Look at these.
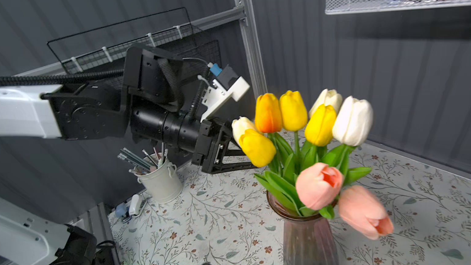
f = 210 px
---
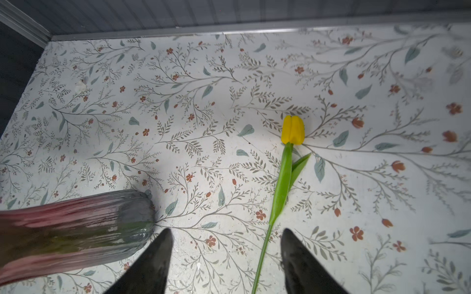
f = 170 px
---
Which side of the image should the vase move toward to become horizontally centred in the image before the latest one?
left

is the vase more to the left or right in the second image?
left

